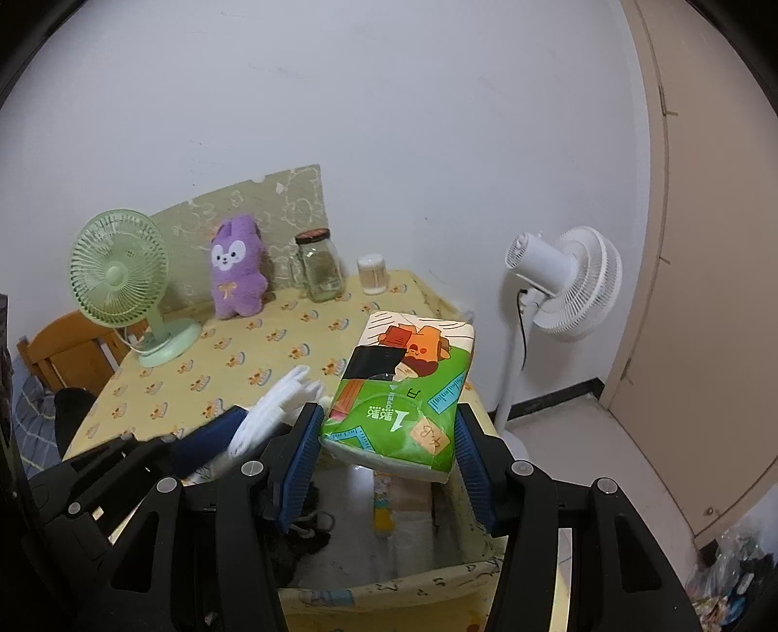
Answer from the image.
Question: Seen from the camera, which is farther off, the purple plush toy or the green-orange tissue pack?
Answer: purple plush toy

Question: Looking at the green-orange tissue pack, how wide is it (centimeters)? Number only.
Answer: 4.8

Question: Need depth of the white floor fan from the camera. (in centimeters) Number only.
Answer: 55.7

